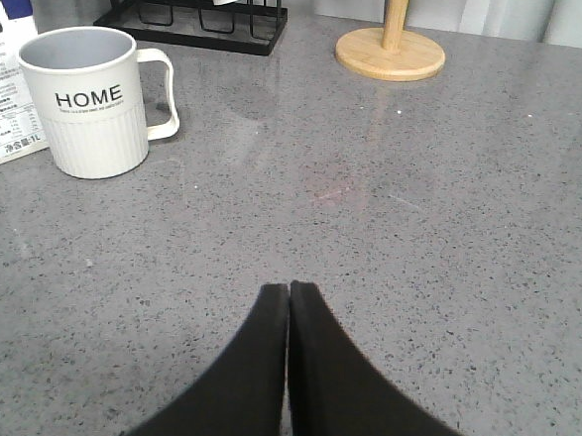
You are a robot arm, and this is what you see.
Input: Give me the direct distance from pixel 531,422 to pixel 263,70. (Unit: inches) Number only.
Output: 17
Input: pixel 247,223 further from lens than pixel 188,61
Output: nope
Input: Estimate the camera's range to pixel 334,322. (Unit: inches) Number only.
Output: 4
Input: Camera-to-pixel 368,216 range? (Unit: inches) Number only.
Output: 15
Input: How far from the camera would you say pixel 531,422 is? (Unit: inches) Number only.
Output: 10
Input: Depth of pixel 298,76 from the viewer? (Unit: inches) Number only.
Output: 22
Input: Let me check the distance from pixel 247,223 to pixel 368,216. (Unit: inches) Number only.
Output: 4
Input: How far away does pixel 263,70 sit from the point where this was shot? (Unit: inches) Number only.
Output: 22
